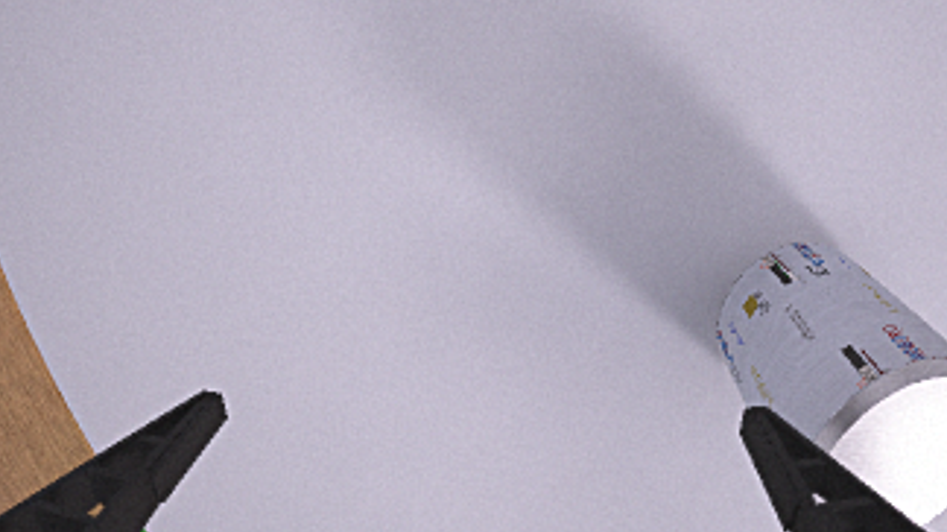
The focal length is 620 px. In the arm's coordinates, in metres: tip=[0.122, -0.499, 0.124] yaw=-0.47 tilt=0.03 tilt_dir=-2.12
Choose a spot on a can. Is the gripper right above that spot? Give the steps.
Can: pixel (857, 375)
Where the gripper would land: (515, 182)
Error right in the picture ≈ 0.102 m
Error up in the picture ≈ -0.030 m
Picture right, in the arm's axes = (cos(yaw), sin(yaw)) = (cos(-0.47), sin(-0.47)) = (0.892, -0.453)
Picture up, in the arm's axes = (-sin(yaw), cos(yaw)) = (0.453, 0.892)
Move = error right * picture right + error up * picture up = 0.102 * (0.892, -0.453) + (-0.030) * (0.453, 0.892) = (0.077, -0.073) m
Goal = tip + move = (0.122, -0.499) + (0.077, -0.073) = (0.199, -0.572) m
Distance to move = sqrt(0.077^2 + (-0.073)^2) = 0.106 m
Lined up (within 0.02 m)? 0.106 >= 0.02, so no
